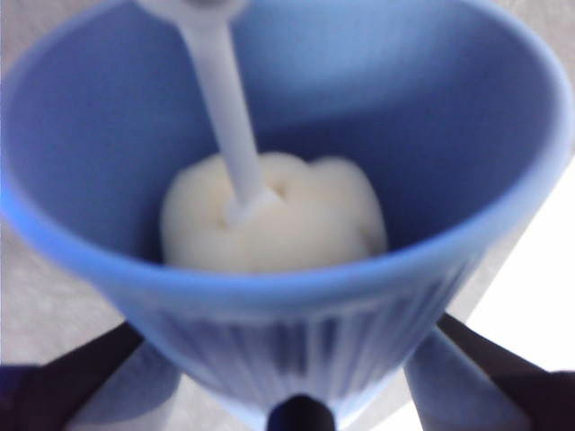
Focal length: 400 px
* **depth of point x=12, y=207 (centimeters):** 6.1
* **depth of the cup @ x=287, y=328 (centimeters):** 6.0
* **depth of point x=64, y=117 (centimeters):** 8.0
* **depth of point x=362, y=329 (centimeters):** 6.4
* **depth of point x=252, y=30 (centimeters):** 10.1
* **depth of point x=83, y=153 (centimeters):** 8.5
